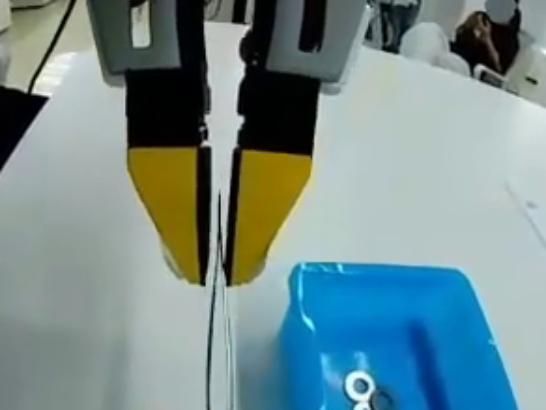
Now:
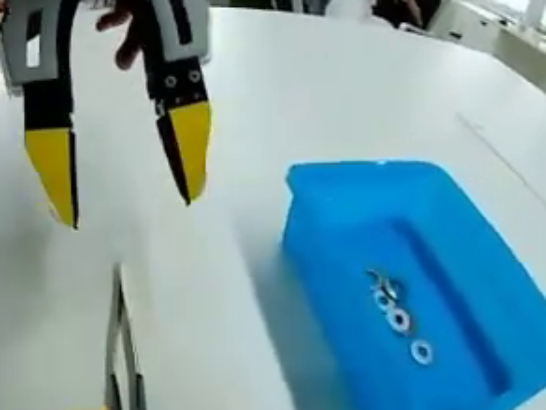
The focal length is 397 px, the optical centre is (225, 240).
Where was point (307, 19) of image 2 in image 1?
[379, 56]
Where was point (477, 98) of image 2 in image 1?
[537, 170]
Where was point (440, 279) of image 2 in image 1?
[436, 398]
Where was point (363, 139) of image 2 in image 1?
[402, 215]
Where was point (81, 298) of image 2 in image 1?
[68, 357]
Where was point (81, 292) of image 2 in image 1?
[69, 351]
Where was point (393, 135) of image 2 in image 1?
[436, 213]
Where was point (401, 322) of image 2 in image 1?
out of view
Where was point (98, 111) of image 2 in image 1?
hidden
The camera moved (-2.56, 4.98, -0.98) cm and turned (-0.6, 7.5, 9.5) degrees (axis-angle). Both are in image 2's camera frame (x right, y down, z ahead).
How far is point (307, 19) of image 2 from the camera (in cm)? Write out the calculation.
Match in image 1: (379, 56)
Lens distortion: too large to triangulate
Depth ≈ 72.0 cm
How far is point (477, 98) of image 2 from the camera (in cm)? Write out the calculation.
Match in image 1: (537, 170)
Lens distortion: too large to triangulate
Depth ≈ 53.6 cm
